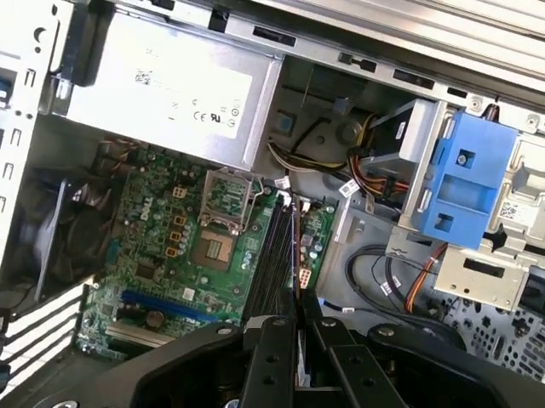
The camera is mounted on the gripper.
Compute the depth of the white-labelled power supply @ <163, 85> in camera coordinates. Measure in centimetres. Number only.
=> 22.2
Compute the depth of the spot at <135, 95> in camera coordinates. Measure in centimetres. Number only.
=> 22.2
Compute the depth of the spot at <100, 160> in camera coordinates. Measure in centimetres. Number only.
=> 30.5
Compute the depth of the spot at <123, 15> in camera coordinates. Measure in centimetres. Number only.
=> 21.7
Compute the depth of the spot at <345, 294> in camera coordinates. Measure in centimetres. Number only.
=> 39.6
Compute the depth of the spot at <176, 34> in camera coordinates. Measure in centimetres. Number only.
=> 21.9
